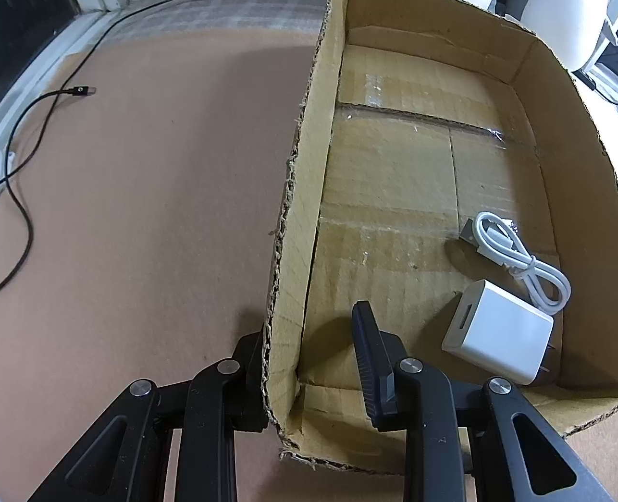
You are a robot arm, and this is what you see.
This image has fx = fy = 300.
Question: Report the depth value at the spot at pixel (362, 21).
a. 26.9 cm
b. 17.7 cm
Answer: b

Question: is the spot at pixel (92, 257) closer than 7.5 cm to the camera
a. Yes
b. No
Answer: b

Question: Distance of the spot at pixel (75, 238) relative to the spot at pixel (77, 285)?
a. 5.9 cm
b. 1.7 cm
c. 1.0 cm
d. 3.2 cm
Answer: d

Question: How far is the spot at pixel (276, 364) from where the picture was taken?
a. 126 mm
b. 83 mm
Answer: b

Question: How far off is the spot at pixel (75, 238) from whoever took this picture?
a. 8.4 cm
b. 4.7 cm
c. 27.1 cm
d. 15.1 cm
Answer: d

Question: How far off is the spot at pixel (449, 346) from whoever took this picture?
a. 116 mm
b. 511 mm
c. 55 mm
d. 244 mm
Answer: a

